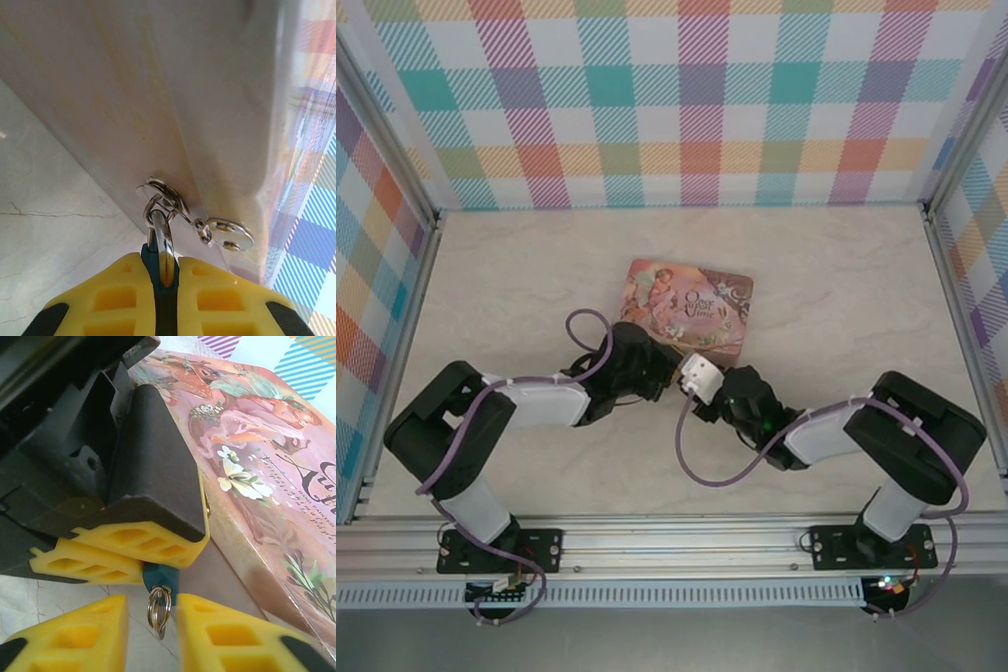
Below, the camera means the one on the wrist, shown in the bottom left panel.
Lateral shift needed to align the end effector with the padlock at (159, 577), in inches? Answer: Right: 0.1 in.
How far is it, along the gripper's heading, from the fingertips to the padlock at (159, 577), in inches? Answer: 0.4 in.
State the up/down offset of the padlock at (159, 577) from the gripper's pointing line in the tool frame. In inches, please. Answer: Up: 0.2 in.
